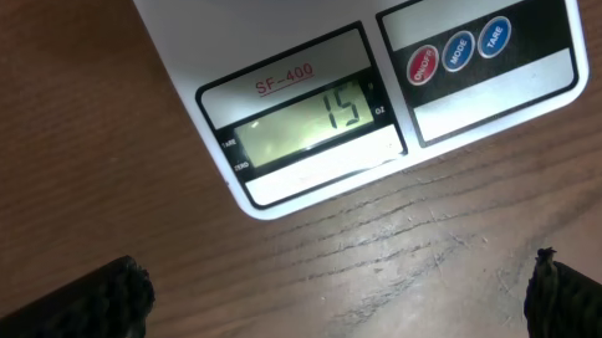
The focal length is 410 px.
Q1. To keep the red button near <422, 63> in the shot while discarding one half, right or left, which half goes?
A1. left

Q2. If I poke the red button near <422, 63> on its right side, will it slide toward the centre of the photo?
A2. yes

